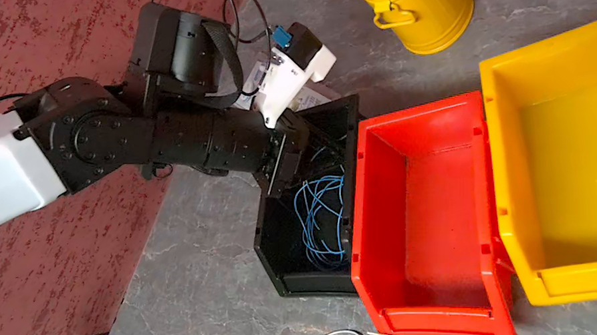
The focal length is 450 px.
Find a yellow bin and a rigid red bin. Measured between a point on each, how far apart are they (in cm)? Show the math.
Yellow bin: pixel (424, 7), depth: about 45.4 cm
Rigid red bin: pixel (429, 257), depth: about 43.1 cm
Offset in the image plane: about 23.0 cm
Depth offset = 45.4 - 43.1 = 2.3 cm
Distance = sqrt(offset in the image plane^2 + depth offset^2) = sqrt(23.0^2 + 2.3^2) = 23.1 cm
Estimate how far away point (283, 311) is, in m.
0.52
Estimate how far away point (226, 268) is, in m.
0.60
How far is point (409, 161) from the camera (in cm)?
47.9
